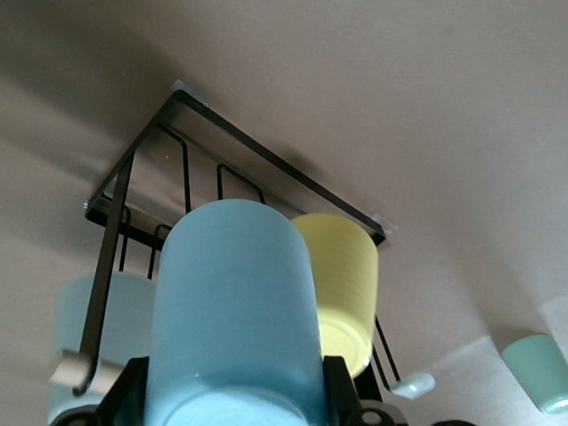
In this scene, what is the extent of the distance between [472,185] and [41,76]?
357 mm

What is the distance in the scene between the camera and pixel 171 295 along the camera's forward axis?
6.26 inches

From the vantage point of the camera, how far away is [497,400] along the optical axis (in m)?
0.771

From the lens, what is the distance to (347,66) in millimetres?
302

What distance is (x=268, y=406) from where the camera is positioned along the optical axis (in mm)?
127

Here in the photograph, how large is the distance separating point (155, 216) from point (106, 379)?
0.168 metres

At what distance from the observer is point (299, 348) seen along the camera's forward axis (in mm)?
141

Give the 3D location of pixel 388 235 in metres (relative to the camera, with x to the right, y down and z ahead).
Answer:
(0.102, 0.022, 0.429)

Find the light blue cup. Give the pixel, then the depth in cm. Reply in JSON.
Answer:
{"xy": [234, 330], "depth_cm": 13.8}

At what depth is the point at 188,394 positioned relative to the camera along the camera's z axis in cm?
12.5

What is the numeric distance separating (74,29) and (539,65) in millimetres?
324

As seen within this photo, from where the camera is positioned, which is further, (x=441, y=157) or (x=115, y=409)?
(x=441, y=157)

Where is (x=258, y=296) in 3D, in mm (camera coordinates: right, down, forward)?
(-9, 29, 151)

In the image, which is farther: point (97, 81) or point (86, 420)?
point (97, 81)

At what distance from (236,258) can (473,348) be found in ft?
1.846

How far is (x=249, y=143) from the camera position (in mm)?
330

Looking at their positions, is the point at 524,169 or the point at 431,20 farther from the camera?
the point at 524,169

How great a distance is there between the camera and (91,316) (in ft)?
0.656
